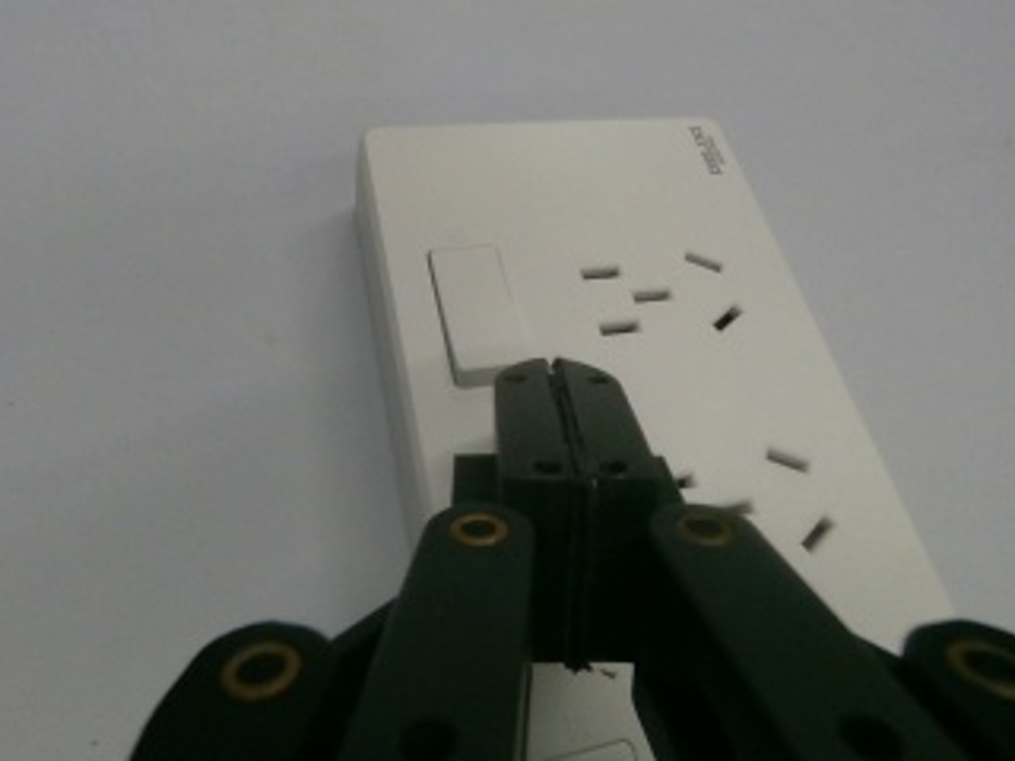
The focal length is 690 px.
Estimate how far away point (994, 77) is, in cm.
23.3
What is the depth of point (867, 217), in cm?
19.2
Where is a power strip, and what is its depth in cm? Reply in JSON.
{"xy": [569, 239], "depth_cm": 13.9}
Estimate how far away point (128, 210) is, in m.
0.154
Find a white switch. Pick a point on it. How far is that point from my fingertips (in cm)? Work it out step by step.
Where the fingertips would meet: pixel (541, 420), depth ≈ 11.2 cm
White switch: pixel (480, 315), depth ≈ 12.6 cm
Forward = object depth - fingertip depth = 12.6 - 11.2 = 1.4 cm
Right of the fingertips ≈ -1.0 cm
Down from the fingertips ≈ -1.8 cm
Straight-line distance = √(forward² + right² + down²) = √(1.4² + (-1.0)² + (-1.8)²) = 2.5 cm
